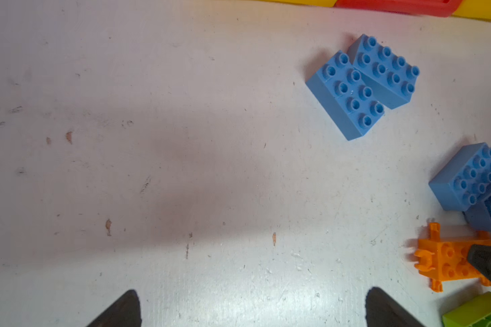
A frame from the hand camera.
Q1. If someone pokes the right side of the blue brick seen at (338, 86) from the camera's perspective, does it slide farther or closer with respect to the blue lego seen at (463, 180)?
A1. farther

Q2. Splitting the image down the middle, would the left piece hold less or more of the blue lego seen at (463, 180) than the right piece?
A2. less

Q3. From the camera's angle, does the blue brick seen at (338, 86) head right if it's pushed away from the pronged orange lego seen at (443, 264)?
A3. no

